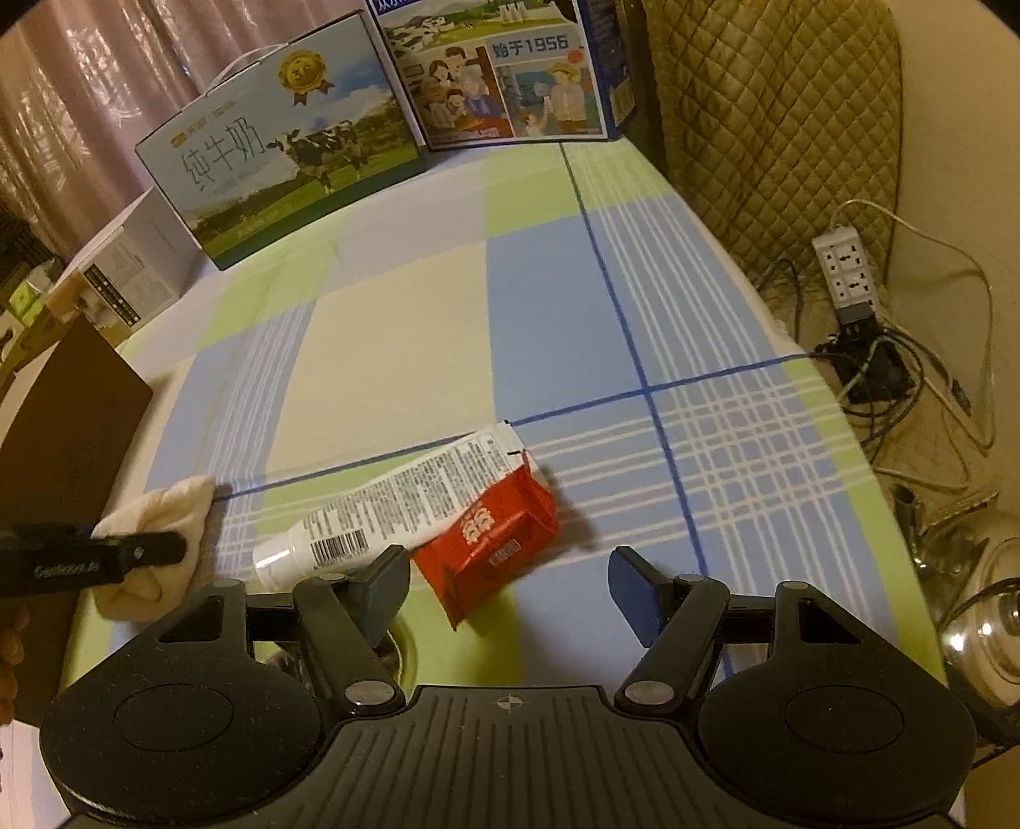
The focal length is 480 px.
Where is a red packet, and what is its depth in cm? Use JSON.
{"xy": [488, 536], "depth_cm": 17.0}
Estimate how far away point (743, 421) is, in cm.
19.7
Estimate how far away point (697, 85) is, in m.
0.391
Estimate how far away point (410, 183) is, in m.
0.433
